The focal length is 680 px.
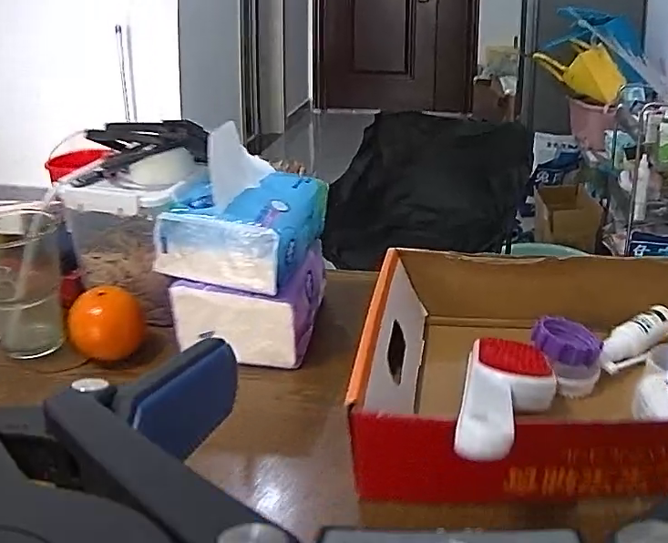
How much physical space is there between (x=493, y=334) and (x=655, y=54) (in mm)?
2435

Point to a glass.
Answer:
(16,289)

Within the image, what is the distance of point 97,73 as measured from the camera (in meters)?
2.731

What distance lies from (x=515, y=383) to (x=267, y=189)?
0.850ft

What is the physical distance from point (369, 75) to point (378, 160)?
9.937 ft

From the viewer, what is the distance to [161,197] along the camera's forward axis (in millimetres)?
541

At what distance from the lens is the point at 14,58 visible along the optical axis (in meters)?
2.776

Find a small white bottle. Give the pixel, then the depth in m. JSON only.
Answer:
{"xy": [638, 330], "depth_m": 0.500}

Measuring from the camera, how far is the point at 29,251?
51.9 cm

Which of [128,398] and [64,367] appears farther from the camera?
[64,367]

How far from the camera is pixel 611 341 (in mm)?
493

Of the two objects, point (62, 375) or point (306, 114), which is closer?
point (62, 375)

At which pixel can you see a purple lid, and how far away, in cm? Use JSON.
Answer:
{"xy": [567, 340], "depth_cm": 47.4}

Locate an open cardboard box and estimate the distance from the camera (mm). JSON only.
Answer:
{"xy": [531, 466], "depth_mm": 359}

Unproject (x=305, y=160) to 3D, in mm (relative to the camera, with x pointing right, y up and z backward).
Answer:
(-156, 589, -3636)

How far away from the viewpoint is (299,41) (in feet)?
14.407

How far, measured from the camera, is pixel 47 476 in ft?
0.310

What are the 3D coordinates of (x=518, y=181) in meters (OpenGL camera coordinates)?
(0.458, 0.222, -1.650)

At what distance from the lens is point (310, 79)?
471.4 centimetres

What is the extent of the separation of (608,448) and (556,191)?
2.217m
